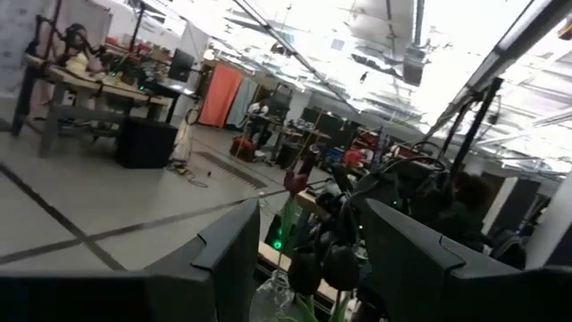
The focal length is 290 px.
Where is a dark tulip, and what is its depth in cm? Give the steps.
Pixel: (305, 272)
Opposite edges: (288, 271), (320, 271)
Apparent size = 320 − 288 = 32 px
Real size ≈ 3.3 cm
Depth = focal length × real size ÷ apparent size = 290 × 3.3 ÷ 32 = 29.9 cm
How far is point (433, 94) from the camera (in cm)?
487.4
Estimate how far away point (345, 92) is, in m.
5.361
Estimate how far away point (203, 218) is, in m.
2.907
